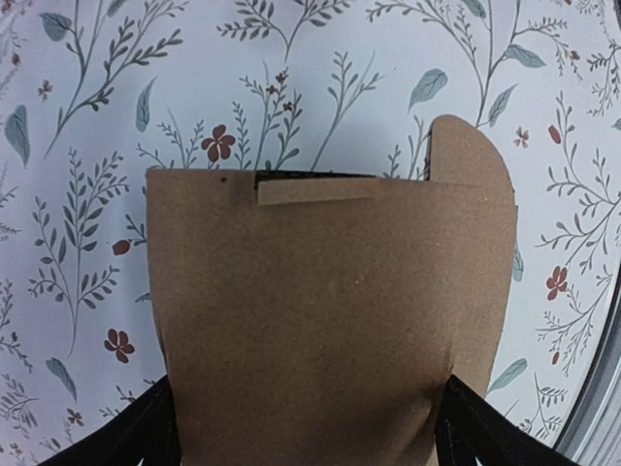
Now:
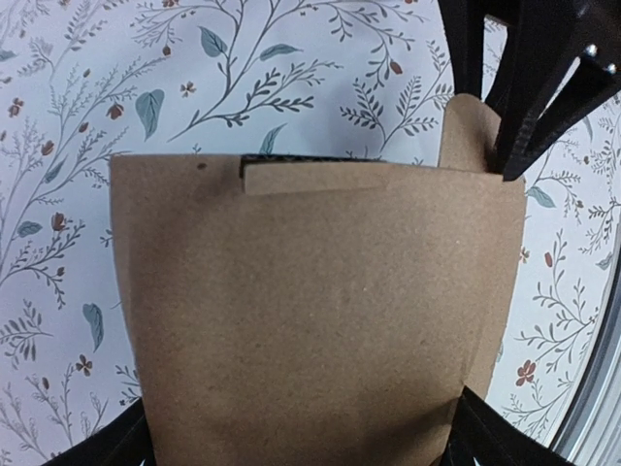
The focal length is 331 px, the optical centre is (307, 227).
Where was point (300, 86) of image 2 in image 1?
[161, 24]
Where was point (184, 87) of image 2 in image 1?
[42, 90]
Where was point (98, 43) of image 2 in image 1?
out of view
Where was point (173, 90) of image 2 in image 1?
[32, 99]
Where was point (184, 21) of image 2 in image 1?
[25, 17]
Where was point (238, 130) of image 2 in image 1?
[106, 110]
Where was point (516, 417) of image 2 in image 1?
[556, 335]
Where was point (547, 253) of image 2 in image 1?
[551, 127]
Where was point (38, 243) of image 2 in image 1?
out of view
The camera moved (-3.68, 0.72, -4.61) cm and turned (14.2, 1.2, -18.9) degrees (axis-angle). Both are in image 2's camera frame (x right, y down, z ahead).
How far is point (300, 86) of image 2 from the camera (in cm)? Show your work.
Same point in image 1: (161, 24)
Lens distortion: too large to triangulate
Depth by eye ≈ 18.8 cm
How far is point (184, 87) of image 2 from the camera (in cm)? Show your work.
Same point in image 1: (42, 90)
Lens distortion: too large to triangulate
Depth by eye ≈ 18.2 cm
